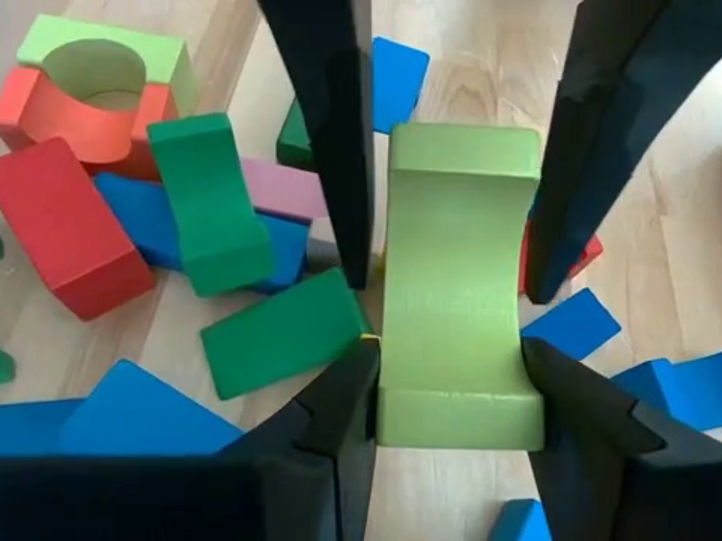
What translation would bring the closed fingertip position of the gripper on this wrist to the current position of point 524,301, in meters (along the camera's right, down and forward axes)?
(0.054, -0.004, 0.111)

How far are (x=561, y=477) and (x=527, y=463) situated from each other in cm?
12.1

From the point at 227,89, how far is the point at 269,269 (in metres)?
0.12

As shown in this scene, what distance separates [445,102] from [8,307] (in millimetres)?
222

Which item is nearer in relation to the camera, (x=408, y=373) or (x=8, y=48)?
(x=408, y=373)

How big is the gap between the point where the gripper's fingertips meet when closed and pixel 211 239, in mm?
99

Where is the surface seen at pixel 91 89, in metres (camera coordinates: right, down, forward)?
(-0.125, -0.085, 0.239)

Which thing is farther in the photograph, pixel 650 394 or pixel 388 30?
pixel 388 30

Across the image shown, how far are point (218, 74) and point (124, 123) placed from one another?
0.06 metres

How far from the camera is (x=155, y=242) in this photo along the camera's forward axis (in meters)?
0.20

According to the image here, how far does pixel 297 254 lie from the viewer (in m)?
0.20

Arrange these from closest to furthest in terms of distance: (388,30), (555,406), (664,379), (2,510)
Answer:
1. (2,510)
2. (555,406)
3. (664,379)
4. (388,30)

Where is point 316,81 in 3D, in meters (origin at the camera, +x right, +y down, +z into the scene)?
(-0.008, -0.035, 0.092)

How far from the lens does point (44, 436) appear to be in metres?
0.17

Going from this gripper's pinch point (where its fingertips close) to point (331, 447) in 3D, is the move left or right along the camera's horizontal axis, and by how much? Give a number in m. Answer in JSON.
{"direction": "left", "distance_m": 0.024}

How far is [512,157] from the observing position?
9.2cm

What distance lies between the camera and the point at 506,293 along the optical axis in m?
0.10

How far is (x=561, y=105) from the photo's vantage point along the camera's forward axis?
0.11 metres

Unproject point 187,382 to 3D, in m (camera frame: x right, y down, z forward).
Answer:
(-0.064, 0.042, 0.188)

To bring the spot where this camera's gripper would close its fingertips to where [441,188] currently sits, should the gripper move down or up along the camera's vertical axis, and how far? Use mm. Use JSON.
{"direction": "up", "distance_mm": 35}

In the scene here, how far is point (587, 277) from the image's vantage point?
0.23 metres

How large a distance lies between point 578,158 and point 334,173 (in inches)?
1.96

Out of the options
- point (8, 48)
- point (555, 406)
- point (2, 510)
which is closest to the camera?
point (2, 510)

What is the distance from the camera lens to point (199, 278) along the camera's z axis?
0.18m

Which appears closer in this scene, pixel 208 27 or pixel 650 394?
pixel 650 394

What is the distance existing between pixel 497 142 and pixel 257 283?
0.13 metres

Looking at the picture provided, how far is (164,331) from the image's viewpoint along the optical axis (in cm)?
19.6
